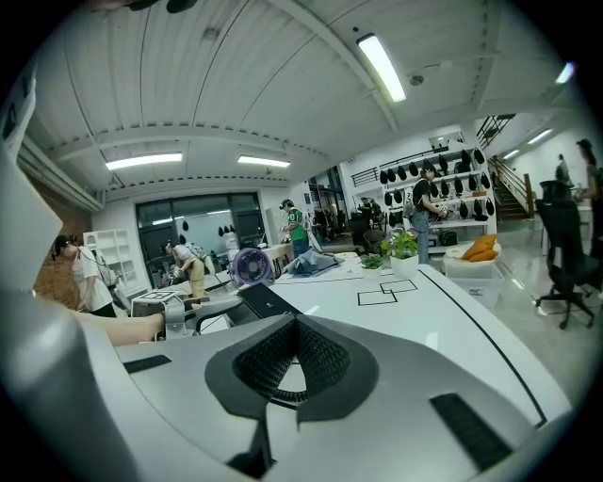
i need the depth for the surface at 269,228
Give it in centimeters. The camera is 443 centimeters from the surface at 269,228.
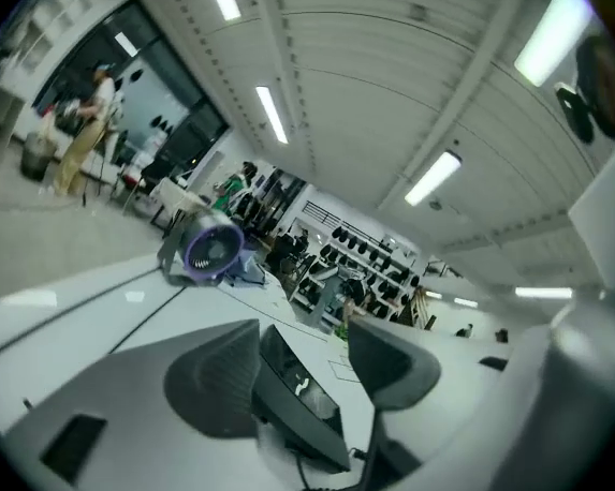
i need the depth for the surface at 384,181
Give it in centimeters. The camera is 274 centimeters from the surface at 384,181.
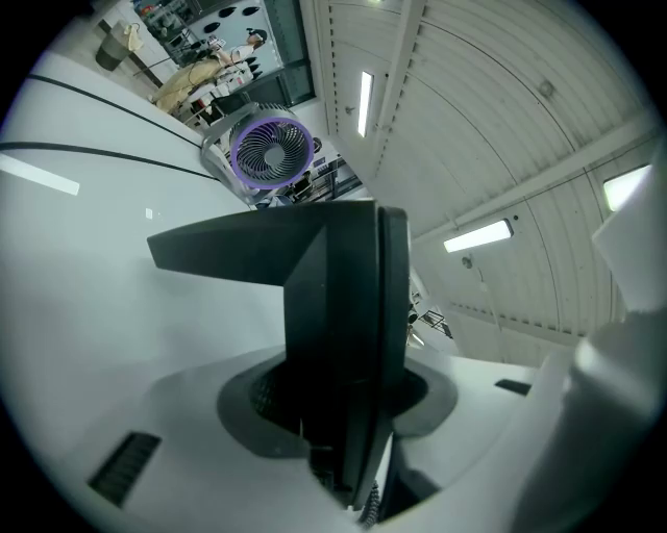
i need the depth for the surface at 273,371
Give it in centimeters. The camera is 7 centimeters from the surface at 273,371.
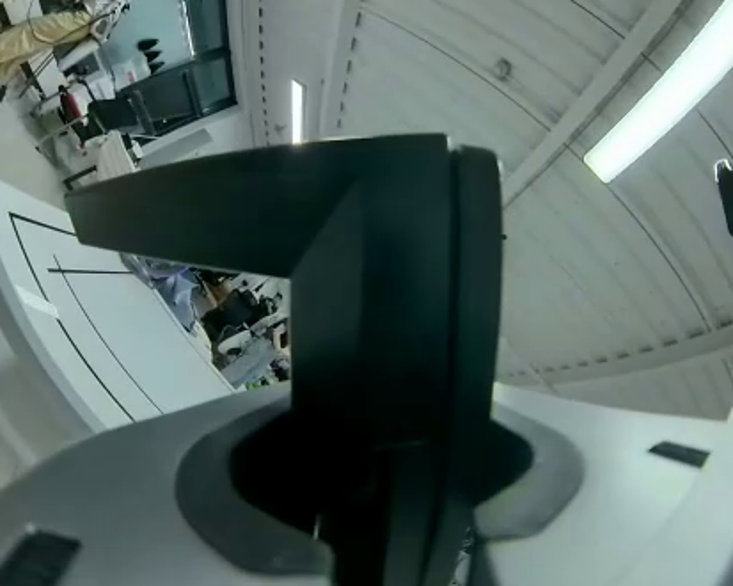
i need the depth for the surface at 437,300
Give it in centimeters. The camera is 7 centimeters from the surface at 437,300.
